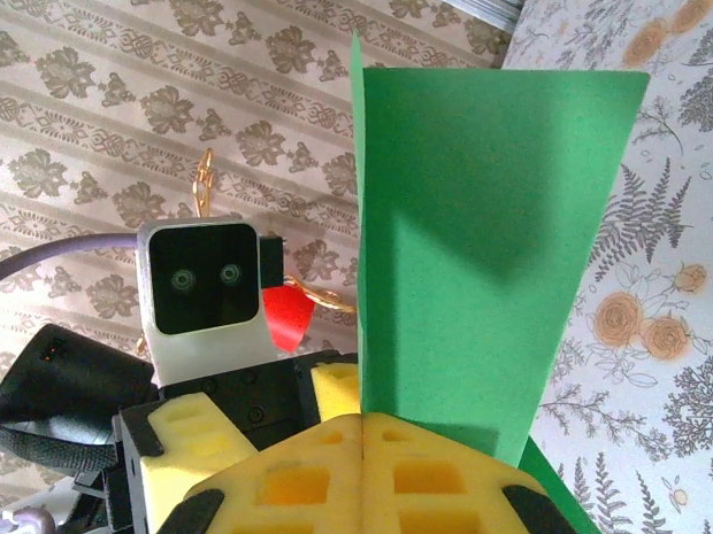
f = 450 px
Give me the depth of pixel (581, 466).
I'd estimate 0.311 meters.

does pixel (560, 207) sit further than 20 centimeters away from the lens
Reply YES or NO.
NO.

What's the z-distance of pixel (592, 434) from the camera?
I'd say 0.310 meters.

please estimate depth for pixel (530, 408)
The depth is 0.096 meters.

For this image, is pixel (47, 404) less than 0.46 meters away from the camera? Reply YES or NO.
YES.

